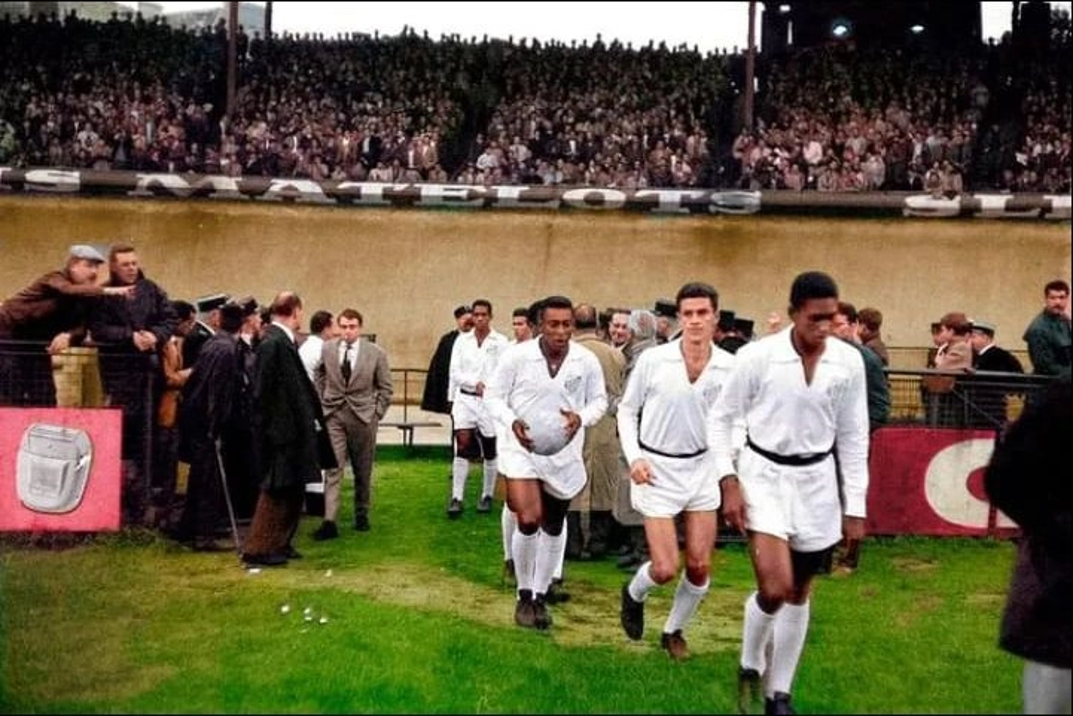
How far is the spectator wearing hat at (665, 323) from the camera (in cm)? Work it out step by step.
Opposite edges: (662, 298), (666, 342)
True span ~ 35.7 cm
Span in the image = sqrt((666 - 662)**2 + (342 - 298)**2) = 44 px
Focal length ~ 1340 px
Distance = focal length * true span / span in the image = 1340 * 35.7 / 44 = 1087.2 cm
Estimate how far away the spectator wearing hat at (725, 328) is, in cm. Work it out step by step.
Opposite edges: (726, 310), (722, 348)
True span ~ 32.7 cm
Span in the image = sqrt((726 - 722)**2 + (348 - 310)**2) = 38 px
Distance = focal length * true span / span in the image = 1340 * 32.7 / 38 = 1153.1 cm
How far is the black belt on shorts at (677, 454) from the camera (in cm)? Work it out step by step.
Opposite edges: (638, 445), (706, 452)
True span ~ 37.1 cm
Span in the image = sqrt((706 - 638)**2 + (452 - 445)**2) = 68 px
Distance = focal length * true span / span in the image = 1340 * 37.1 / 68 = 731.1 cm
